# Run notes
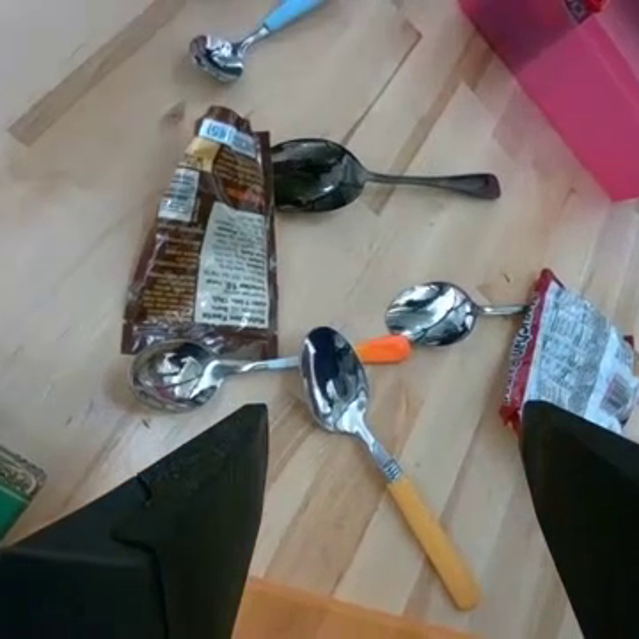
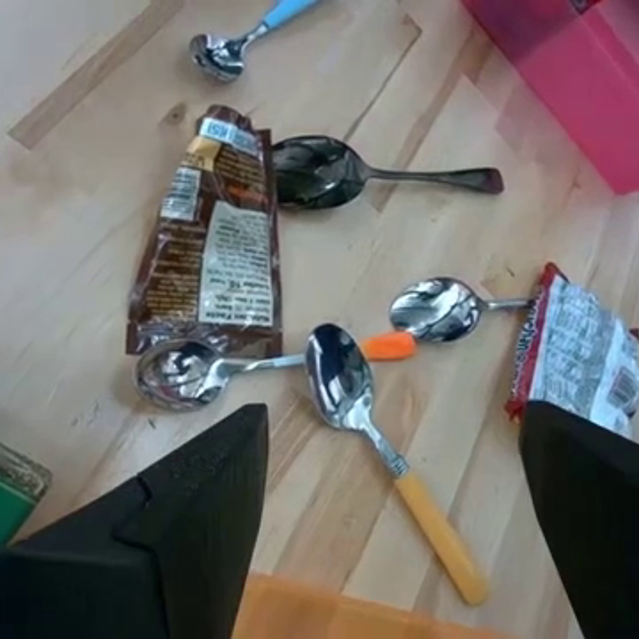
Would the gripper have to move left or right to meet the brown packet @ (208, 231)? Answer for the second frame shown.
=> left
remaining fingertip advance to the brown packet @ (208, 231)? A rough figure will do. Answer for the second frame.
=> approx. 0.19 meters
